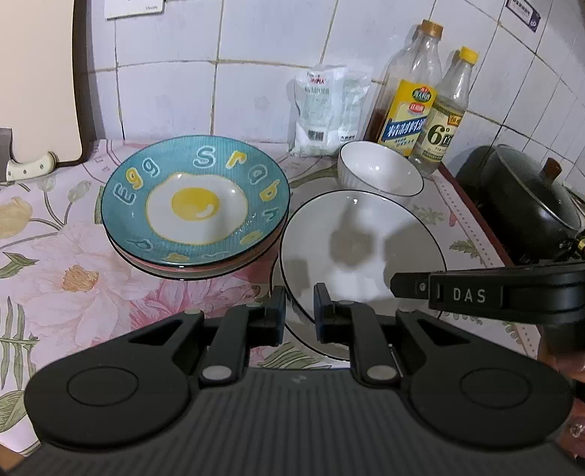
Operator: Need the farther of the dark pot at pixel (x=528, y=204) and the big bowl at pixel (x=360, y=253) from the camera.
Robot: I think the dark pot.
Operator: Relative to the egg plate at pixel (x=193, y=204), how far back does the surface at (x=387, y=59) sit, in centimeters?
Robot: About 6.7 cm.
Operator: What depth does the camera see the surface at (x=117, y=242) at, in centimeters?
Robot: Maybe 20.9 cm.
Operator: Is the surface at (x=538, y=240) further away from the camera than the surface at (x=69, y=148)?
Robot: yes
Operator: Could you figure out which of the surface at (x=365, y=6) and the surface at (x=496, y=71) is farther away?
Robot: The surface at (x=496, y=71) is further away.
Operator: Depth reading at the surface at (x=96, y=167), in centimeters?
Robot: About 32.6 cm from the camera.
